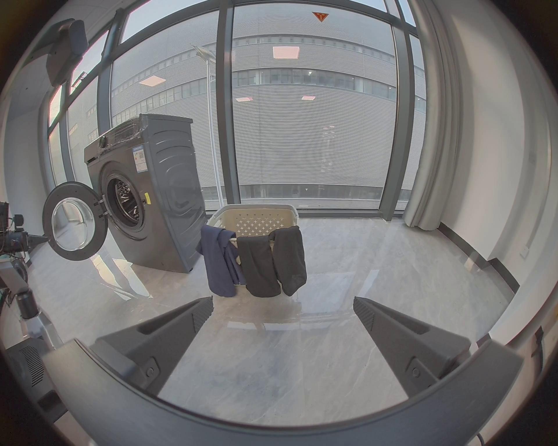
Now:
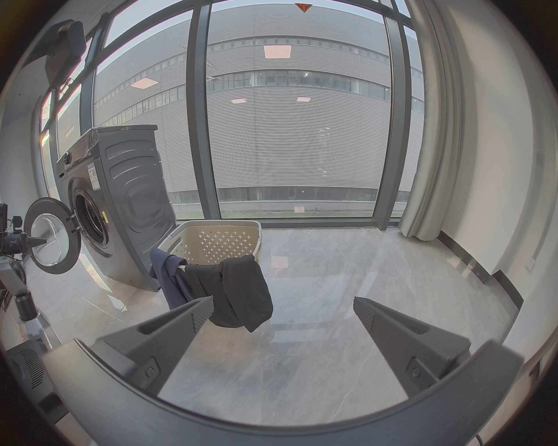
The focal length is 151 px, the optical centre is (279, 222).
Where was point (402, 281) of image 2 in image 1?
[407, 261]
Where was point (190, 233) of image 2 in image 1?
[228, 216]
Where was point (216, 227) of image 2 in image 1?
[252, 210]
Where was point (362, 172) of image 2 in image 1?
[366, 169]
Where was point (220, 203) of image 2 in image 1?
[240, 198]
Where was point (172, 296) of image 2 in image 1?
[219, 267]
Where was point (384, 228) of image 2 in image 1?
[389, 219]
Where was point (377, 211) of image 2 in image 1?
[382, 204]
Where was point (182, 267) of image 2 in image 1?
[233, 240]
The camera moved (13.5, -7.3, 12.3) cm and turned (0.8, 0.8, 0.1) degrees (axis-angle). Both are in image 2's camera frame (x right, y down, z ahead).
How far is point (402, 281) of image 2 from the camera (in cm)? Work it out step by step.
Match in image 1: (407, 261)
Lens distortion: too large to triangulate
Depth: about 70.3 cm
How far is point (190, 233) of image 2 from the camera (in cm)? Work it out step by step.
Match in image 1: (228, 216)
Lens distortion: too large to triangulate
Depth: about 64.2 cm
